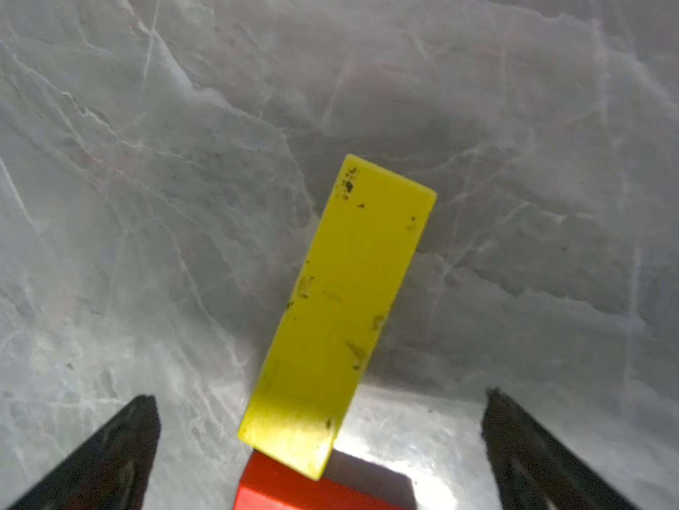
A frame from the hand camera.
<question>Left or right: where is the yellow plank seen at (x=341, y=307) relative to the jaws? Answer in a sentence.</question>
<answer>From the hand's current position, the yellow plank seen at (x=341, y=307) is to the right.</answer>
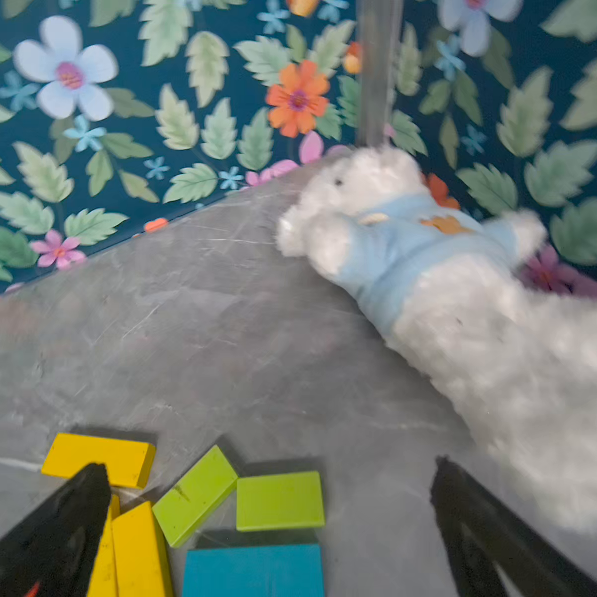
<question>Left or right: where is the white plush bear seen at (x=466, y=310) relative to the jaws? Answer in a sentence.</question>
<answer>From the hand's current position, the white plush bear seen at (x=466, y=310) is to the right.</answer>
